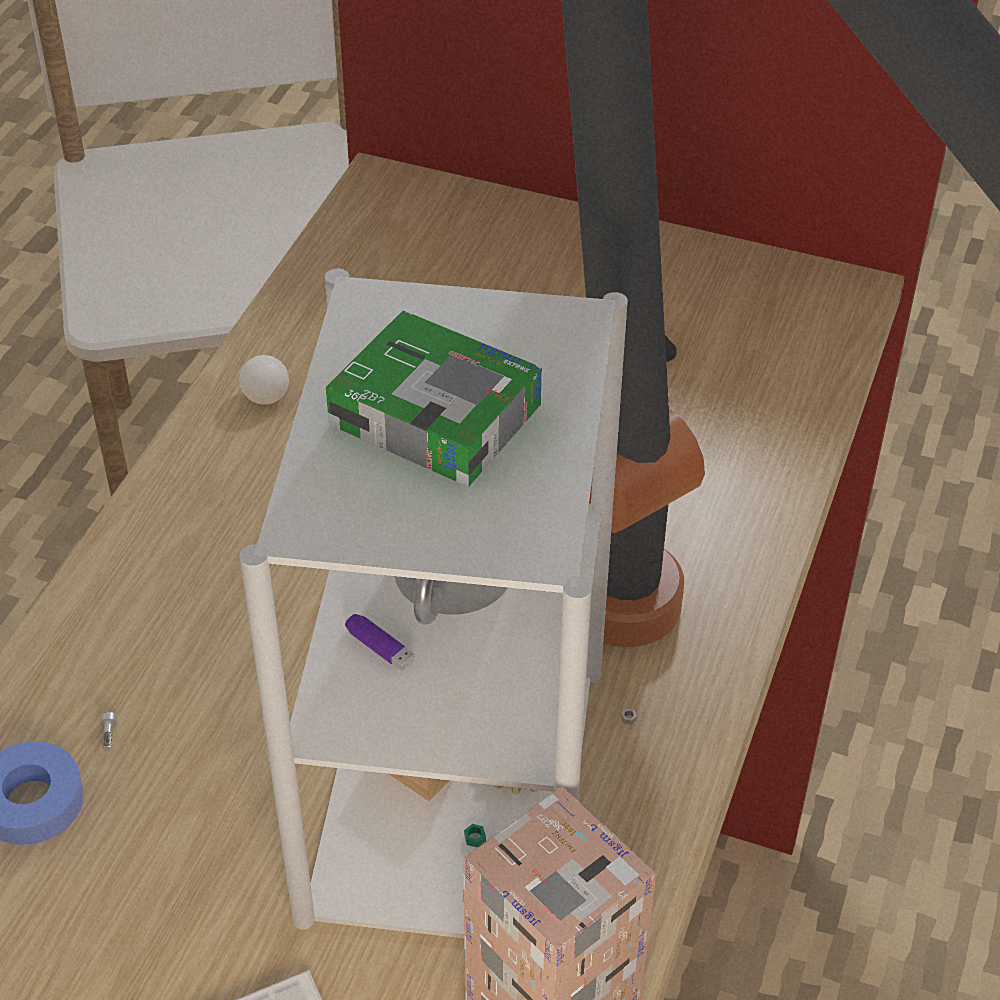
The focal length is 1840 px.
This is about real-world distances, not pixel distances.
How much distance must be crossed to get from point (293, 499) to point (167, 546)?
0.47 meters

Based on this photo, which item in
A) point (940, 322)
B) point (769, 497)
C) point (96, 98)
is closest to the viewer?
point (769, 497)

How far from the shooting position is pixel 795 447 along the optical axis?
57.77 inches

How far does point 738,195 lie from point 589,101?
1.923ft

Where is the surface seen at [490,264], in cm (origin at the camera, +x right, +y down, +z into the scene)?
(-0.8, -20.8, 162.6)

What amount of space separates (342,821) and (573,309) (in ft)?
1.28

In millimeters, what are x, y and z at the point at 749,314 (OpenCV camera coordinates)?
(215, -160, 1580)

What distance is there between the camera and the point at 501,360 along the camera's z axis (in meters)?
0.98

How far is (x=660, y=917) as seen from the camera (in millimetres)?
1171

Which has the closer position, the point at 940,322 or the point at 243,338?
the point at 243,338

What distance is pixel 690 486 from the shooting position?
4.082ft

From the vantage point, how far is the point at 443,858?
1.19m

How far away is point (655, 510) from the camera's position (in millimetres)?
1238

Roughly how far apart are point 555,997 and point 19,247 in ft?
7.83

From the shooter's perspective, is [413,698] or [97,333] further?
[97,333]

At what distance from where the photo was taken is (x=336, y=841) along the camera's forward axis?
1.20m

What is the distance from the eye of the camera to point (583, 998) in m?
1.01
